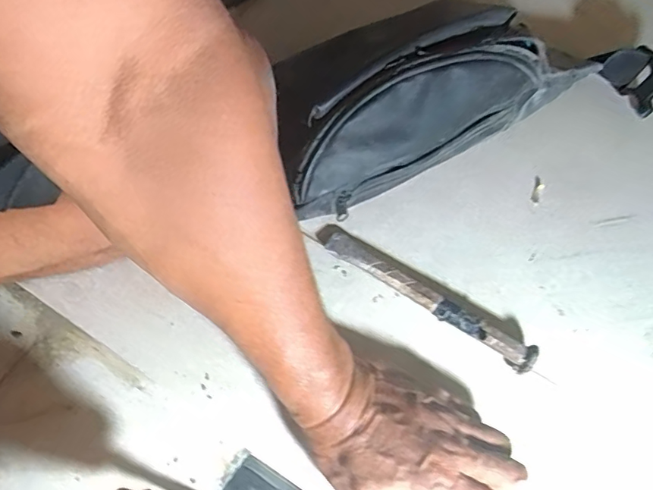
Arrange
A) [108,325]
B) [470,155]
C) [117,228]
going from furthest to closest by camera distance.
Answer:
[470,155] → [108,325] → [117,228]

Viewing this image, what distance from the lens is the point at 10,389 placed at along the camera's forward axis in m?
0.47

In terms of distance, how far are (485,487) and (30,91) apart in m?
0.33

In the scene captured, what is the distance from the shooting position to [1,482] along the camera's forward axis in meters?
0.44

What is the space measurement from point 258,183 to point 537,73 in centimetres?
32.1

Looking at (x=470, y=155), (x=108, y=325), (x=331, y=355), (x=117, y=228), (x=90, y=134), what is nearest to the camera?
(x=90, y=134)

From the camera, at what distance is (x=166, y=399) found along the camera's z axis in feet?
1.57

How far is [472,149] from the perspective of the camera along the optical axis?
1.492 ft

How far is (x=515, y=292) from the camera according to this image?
17.03 inches

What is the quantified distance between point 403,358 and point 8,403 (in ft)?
1.27

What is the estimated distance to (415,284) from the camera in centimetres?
40.4

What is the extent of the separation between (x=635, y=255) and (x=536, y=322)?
0.12m

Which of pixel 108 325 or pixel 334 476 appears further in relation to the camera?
pixel 108 325

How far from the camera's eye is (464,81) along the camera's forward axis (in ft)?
1.27

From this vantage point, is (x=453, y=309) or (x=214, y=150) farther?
(x=453, y=309)

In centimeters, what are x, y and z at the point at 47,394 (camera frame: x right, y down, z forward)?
(-27.7, 14.8, 47.2)

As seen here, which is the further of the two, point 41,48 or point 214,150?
point 214,150

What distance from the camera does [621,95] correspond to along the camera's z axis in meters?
0.53

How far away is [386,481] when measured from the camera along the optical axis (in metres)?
0.31

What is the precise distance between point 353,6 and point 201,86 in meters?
0.45

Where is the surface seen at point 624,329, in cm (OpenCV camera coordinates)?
(24.7, 7.0, 42.9)

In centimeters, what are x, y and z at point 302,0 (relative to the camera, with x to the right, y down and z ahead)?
(-2.9, -28.6, 57.7)

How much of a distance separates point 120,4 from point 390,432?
0.28 meters
